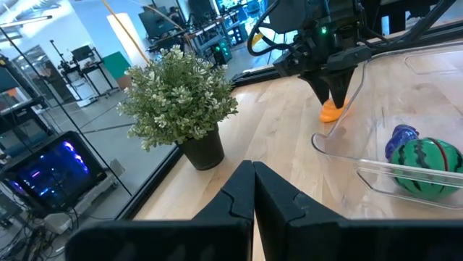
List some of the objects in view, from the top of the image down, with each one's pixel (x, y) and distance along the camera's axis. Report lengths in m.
- black computer monitor: [155, 25], 4.424 m
- black computer monitor: [81, 54], 4.904 m
- clear plastic bin: [421, 88], 0.427 m
- green potted plant: [179, 98], 0.332 m
- purple toy: [401, 134], 0.293 m
- green watermelon toy: [430, 153], 0.229 m

